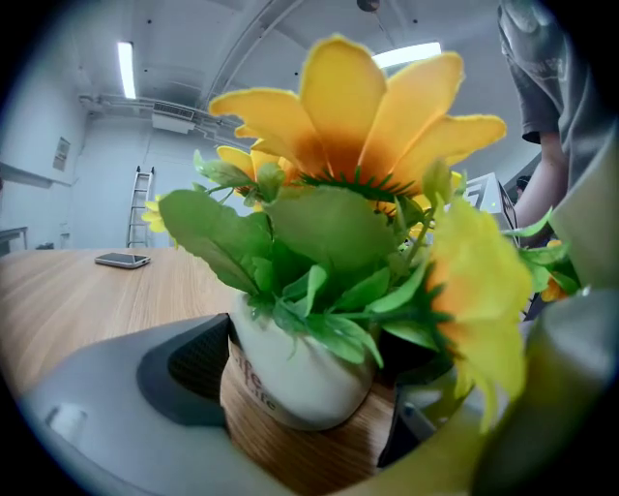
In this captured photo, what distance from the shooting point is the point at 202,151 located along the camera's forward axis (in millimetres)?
2848

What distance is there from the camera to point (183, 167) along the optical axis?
2.614 meters

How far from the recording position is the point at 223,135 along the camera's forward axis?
2.738 metres

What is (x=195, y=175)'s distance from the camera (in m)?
2.878

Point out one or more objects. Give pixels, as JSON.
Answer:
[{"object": "phone", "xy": [122, 260]}, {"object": "plant", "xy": [329, 242]}]

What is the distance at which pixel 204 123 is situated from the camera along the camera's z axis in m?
2.302

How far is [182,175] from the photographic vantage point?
2.644 meters

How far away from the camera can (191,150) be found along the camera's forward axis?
265.7 cm
